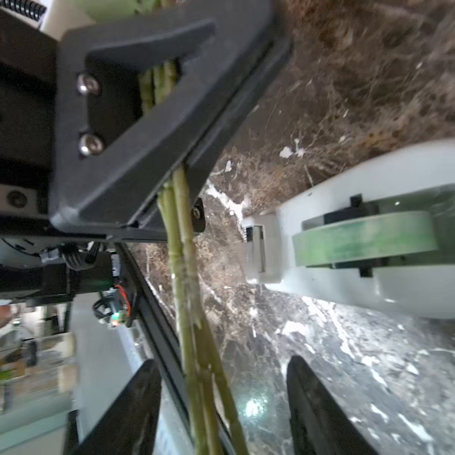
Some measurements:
Horizontally, the stems at [181, 236] is offset from the gripper to the left.
To be in line with the grey tape dispenser at [412, 236], the fingertips should slide 57 millimetres right.
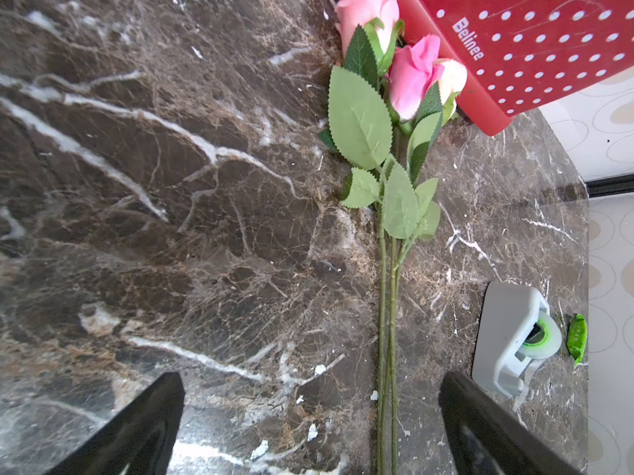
Horizontally, the roses at [413, 77] is offset from the gripper to the right.
To be in line with the greenish roll at [548, 344], the fingertips should slide 257 millimetres right.
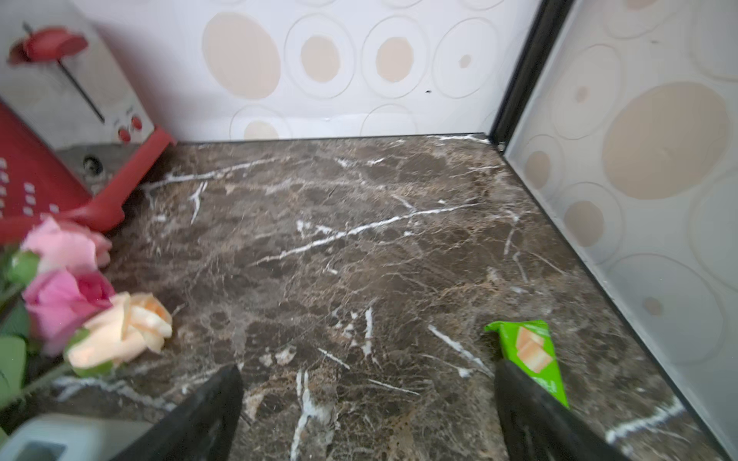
Horizontally, the green snack packet at [531, 356] is offset from the gripper to the right.
